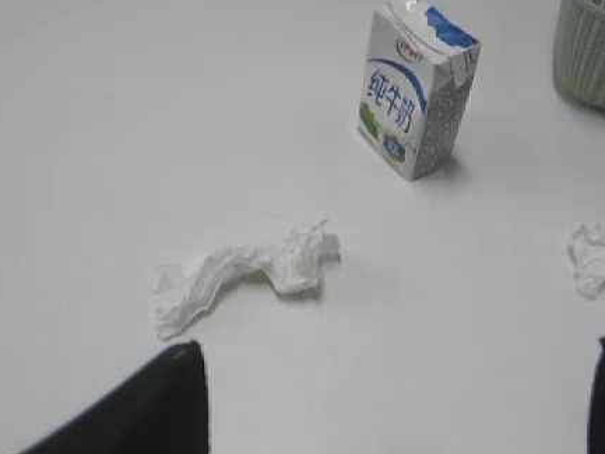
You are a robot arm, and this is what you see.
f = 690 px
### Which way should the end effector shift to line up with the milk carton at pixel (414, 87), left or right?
Right

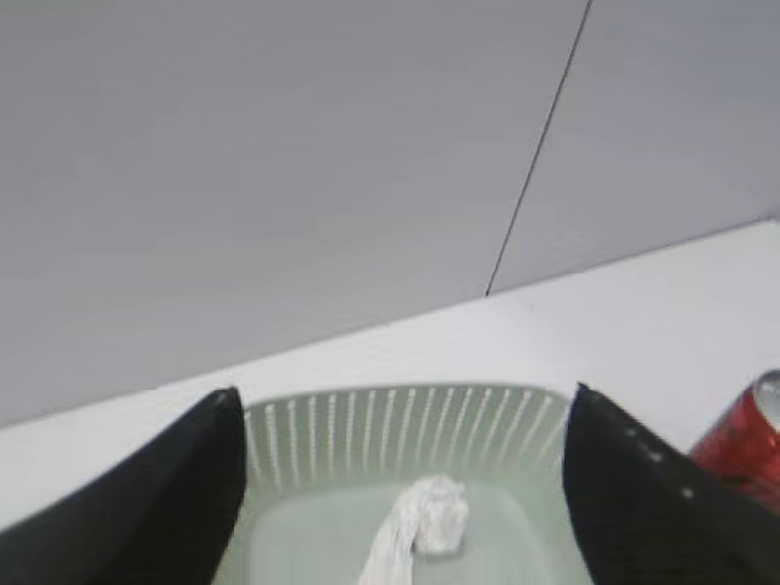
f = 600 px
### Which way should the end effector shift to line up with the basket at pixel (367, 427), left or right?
Left

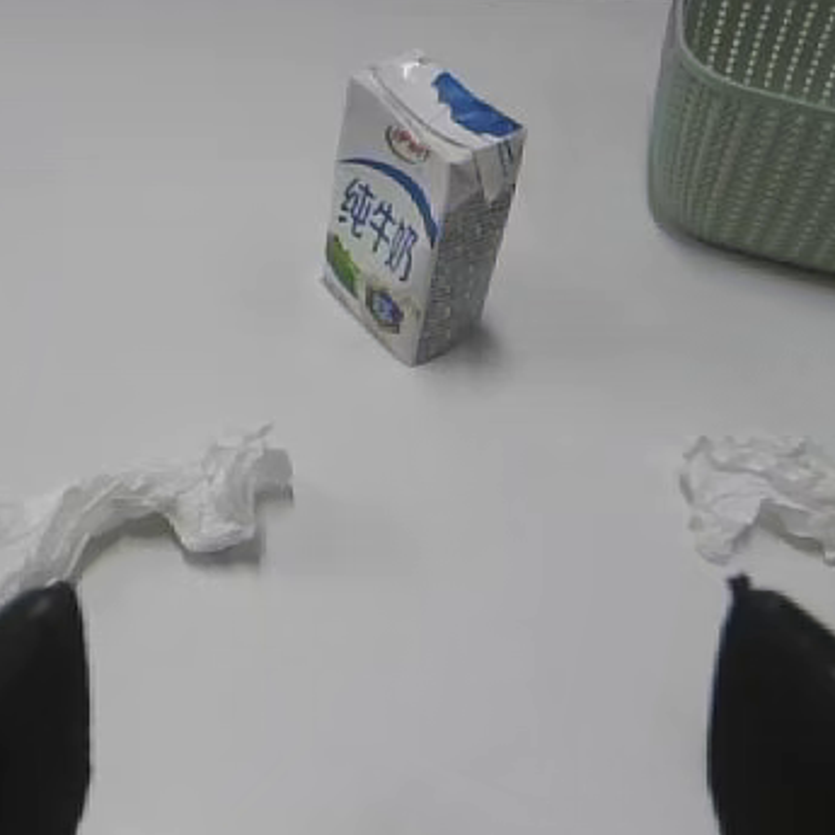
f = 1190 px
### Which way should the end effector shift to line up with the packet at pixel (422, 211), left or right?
Right

